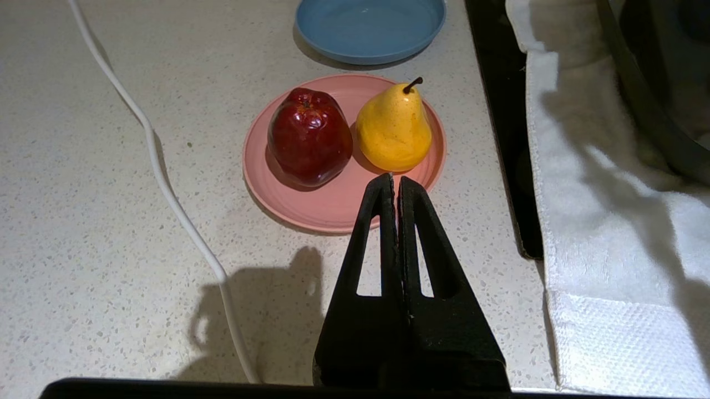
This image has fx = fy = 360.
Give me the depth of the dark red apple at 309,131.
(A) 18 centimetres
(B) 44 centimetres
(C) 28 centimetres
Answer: (C)
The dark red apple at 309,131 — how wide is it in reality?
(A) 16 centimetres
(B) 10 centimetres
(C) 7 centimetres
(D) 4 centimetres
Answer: (C)
